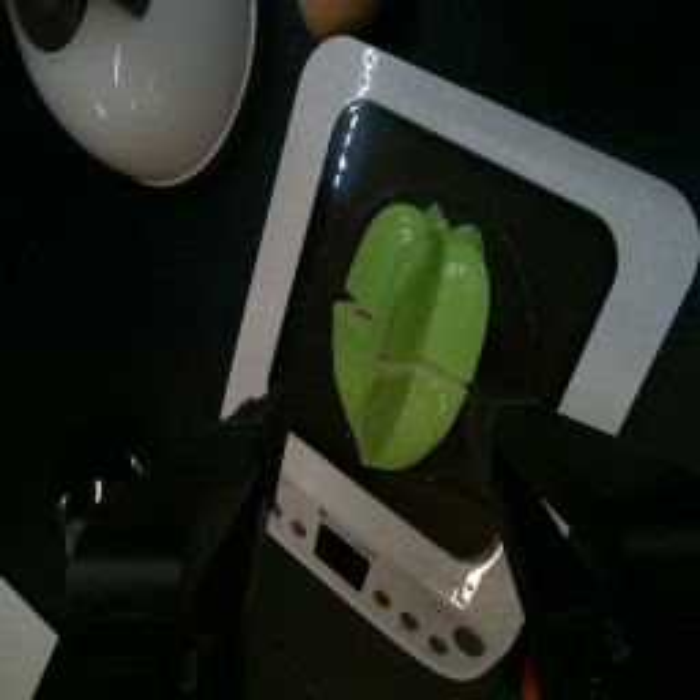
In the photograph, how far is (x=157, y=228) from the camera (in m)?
0.248

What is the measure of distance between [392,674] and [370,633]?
0.019 metres

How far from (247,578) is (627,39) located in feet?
0.623

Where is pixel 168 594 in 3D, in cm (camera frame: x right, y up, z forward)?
(-3.0, -3.0, 7.0)

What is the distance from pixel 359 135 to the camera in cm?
17.6

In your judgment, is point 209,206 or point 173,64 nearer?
point 173,64

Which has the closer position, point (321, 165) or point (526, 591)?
point (526, 591)

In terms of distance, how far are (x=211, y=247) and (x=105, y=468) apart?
13.3cm

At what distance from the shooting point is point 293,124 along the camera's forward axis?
181mm

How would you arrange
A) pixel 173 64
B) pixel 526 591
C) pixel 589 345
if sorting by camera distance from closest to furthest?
pixel 526 591, pixel 589 345, pixel 173 64

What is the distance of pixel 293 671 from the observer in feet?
0.792

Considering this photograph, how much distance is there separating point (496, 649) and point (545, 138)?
0.497ft

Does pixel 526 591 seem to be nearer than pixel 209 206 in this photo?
Yes

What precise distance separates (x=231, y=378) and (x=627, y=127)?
0.601 feet

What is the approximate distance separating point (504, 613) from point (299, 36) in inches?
8.39

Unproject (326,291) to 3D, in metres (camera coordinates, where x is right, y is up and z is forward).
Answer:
(-0.011, 0.019, 0.189)

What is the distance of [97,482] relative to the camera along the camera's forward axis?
27.4cm

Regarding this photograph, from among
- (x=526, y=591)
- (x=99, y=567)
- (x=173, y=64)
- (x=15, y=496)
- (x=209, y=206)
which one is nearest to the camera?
(x=99, y=567)

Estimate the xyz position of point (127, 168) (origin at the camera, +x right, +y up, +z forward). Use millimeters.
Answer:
(-110, 66, 208)

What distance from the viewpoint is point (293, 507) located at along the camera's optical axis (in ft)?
0.678

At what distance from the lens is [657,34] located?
0.155 m

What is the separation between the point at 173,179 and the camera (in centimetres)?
22.0

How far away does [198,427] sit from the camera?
25.2cm
